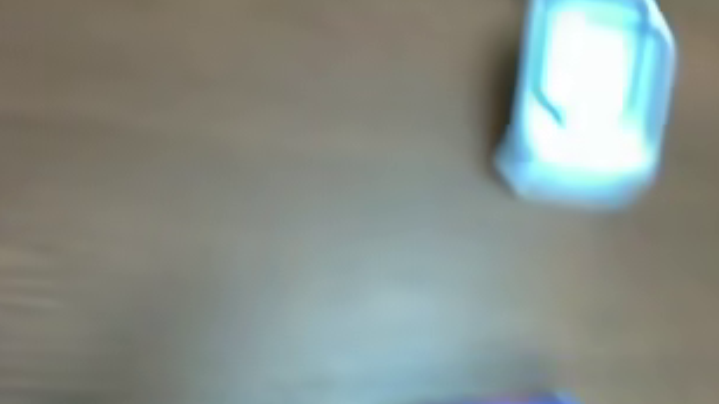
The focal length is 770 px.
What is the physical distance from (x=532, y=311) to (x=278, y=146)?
204 millimetres

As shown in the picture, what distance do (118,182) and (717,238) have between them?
0.428 m

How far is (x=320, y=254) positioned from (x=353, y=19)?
17.2cm

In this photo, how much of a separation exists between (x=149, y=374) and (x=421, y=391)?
169 millimetres

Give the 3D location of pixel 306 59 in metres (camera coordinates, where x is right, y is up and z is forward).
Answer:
(-0.034, 0.096, 0.542)

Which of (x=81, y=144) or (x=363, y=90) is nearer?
(x=81, y=144)

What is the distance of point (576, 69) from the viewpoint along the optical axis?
1.596ft

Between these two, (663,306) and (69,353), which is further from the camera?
(663,306)

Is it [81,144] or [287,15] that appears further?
[287,15]

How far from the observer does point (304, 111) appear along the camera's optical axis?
531mm

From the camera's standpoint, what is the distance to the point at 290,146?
52.2 cm

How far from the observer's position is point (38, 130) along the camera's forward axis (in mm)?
497

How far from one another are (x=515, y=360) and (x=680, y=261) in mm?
154

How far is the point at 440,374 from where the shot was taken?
0.493m

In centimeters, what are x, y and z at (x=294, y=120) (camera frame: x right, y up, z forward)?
(-4.1, 5.3, 52.7)

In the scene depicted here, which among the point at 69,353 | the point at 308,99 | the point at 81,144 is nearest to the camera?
the point at 69,353

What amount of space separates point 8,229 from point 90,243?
1.83 inches

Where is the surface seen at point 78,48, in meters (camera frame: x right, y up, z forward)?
(-0.176, 0.096, 0.517)

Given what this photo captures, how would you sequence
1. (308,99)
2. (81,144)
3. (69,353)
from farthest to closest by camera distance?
1. (308,99)
2. (81,144)
3. (69,353)

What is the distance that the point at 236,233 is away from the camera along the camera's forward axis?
1.636ft

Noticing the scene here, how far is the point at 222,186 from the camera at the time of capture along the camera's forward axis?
1.660 feet

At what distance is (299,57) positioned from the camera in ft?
1.776

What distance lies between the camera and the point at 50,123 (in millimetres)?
500
